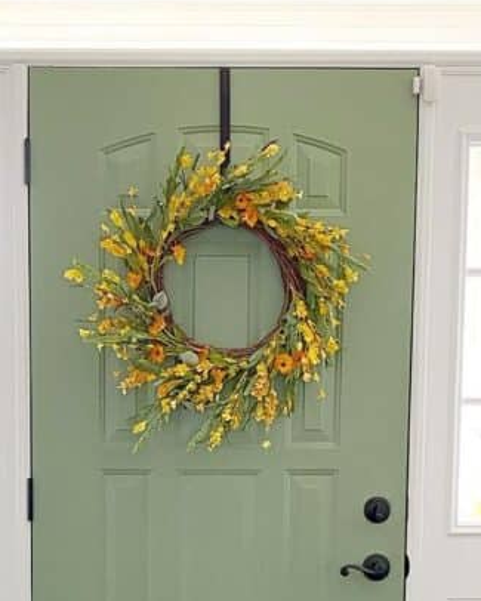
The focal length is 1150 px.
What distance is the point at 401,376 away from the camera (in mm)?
3073

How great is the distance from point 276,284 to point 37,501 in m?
0.84

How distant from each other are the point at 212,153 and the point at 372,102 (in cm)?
44

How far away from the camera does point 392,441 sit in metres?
3.06

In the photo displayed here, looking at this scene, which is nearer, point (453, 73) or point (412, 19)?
point (453, 73)

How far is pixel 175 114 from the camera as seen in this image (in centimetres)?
306

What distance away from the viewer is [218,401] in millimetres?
2952

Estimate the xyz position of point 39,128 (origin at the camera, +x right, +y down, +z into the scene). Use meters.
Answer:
(-0.52, -0.44, 3.02)

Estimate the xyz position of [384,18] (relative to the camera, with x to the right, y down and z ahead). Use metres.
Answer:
(0.44, -0.87, 3.79)

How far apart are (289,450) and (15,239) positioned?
2.98ft

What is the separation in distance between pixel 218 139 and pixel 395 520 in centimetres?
111

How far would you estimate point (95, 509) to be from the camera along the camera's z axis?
2.98 m

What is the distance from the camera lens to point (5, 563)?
2.95m

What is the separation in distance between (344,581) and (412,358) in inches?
24.2

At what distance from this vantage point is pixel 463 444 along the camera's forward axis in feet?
10.2

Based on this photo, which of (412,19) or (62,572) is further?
(412,19)

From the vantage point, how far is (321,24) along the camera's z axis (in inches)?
148

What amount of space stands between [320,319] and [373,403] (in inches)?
11.0

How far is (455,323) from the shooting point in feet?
10.2

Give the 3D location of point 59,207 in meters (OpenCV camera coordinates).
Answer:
(-0.47, -0.24, 3.01)

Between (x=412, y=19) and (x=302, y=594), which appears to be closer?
(x=302, y=594)
